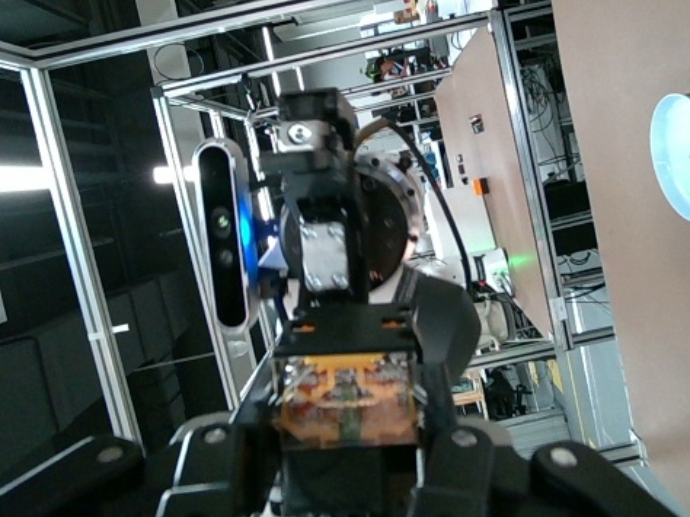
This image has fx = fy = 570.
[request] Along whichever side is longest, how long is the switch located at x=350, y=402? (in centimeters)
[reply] 3.0 cm
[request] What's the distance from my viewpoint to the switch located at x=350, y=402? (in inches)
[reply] 4.9 in
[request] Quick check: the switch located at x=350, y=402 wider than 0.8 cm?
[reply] yes
